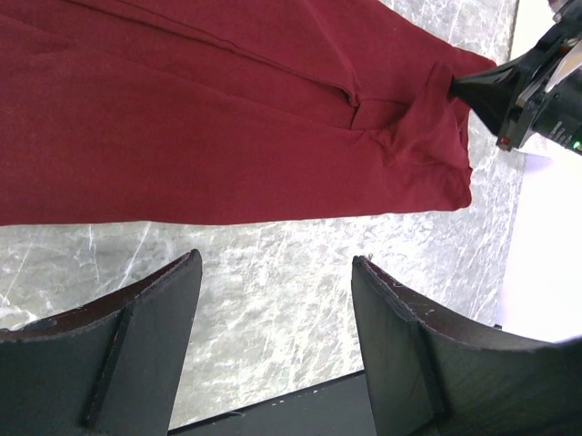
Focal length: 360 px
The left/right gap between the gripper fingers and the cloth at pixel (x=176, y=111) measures 8.4 centimeters to the left.
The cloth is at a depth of 27.5 centimeters.
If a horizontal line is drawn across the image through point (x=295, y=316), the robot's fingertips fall above it.
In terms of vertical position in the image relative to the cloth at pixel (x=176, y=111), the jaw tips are further down.
